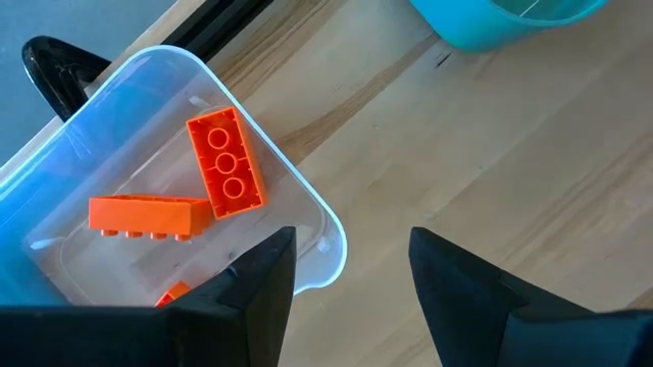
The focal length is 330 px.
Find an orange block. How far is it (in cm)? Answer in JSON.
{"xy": [218, 128], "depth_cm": 20.5}
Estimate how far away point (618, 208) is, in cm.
21.9
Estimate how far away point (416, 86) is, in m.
0.222
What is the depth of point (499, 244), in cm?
22.4
